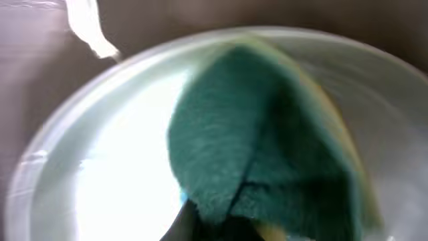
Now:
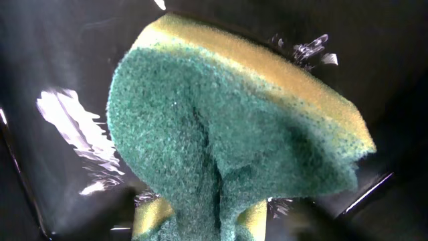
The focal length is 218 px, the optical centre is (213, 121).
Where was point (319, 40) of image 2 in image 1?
out of view
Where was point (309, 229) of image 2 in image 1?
on the gripper
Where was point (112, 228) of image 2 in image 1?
on the gripper
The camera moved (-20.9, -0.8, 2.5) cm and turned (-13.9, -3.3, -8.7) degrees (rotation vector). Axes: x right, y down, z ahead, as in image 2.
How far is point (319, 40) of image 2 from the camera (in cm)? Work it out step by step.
In image 1: out of view, so can't triangulate
Depth ≈ 6.8 cm
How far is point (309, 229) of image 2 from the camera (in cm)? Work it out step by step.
In image 1: it moves with the camera, so can't triangulate
Depth ≈ 6.9 cm
